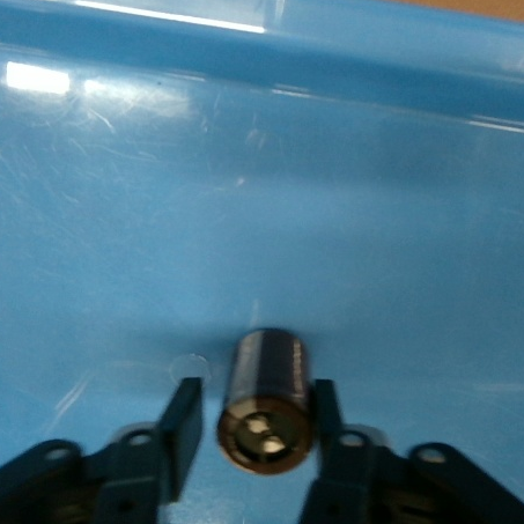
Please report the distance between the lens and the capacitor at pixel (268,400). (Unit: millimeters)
About 131 mm.
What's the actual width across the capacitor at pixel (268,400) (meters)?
About 0.027 m.
